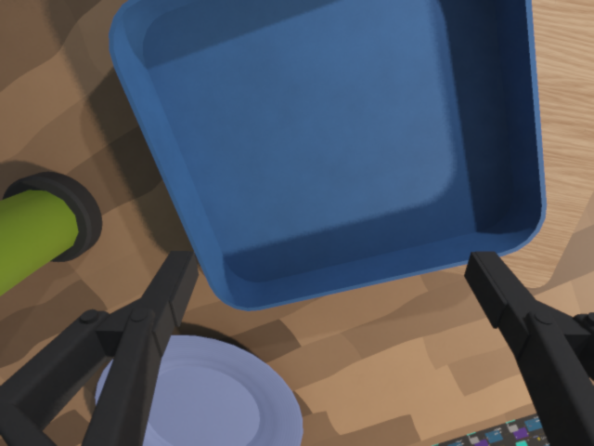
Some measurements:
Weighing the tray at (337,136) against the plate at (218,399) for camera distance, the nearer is the tray.
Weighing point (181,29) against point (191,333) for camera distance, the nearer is point (181,29).
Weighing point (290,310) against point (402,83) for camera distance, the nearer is point (402,83).
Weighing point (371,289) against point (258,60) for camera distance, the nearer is point (258,60).
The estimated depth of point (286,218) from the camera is 35.6 cm.
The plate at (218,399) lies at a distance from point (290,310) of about 15.6 cm.
